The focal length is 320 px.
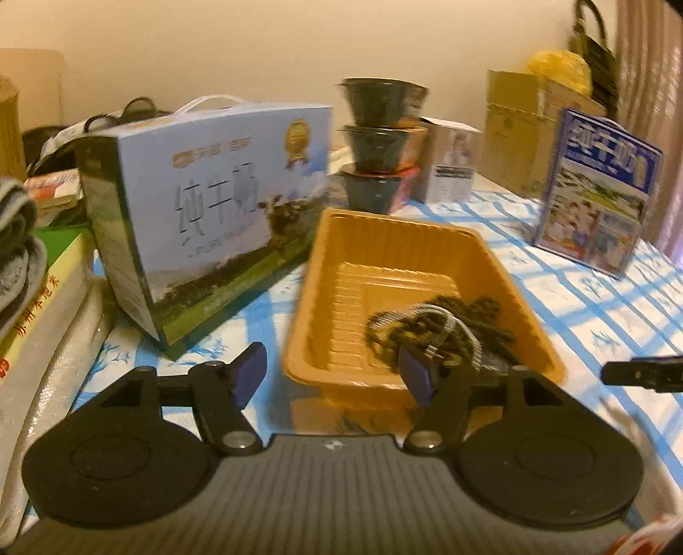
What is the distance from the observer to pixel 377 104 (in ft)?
1.556

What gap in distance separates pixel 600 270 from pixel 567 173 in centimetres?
20.1

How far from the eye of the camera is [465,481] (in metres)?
0.045

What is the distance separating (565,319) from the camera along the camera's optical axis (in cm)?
33.1

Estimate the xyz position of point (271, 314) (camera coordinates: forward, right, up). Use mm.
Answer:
(325, -63, -45)

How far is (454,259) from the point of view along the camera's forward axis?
1.310ft

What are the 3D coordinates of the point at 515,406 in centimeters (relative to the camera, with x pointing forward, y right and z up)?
(6.7, 4.8, -3.5)

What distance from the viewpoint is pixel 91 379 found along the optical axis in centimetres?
22.2

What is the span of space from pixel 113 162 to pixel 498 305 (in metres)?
0.353

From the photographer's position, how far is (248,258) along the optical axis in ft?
1.026

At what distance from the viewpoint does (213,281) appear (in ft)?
0.909

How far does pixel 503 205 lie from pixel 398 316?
60.0 centimetres

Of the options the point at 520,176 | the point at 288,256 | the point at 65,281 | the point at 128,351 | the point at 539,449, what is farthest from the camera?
the point at 520,176

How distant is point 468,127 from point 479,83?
761 mm

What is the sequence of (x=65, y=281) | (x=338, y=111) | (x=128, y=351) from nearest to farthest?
(x=65, y=281), (x=128, y=351), (x=338, y=111)

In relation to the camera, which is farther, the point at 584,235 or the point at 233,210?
the point at 584,235

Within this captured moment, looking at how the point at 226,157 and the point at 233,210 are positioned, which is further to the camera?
the point at 233,210

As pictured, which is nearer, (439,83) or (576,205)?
(576,205)

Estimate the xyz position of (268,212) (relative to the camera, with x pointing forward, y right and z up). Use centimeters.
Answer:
(31.7, -6.4, 5.9)

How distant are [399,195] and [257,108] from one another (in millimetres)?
372

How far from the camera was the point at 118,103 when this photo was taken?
83.5cm

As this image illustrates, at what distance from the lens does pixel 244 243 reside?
0.986 ft

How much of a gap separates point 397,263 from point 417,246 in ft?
0.112
